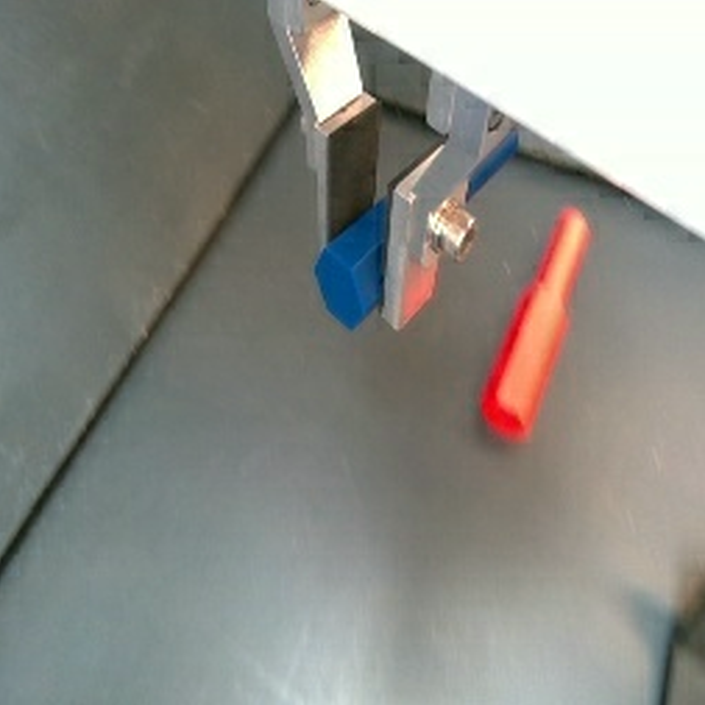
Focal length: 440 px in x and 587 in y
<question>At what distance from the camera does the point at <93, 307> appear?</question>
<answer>I'd estimate 22.9 cm.</answer>
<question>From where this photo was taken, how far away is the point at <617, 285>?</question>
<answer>I'd estimate 23.8 cm.</answer>
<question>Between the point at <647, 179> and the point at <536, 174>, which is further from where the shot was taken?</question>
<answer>The farther one is the point at <536, 174>.</answer>
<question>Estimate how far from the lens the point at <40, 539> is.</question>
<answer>It's 21.3 cm away.</answer>
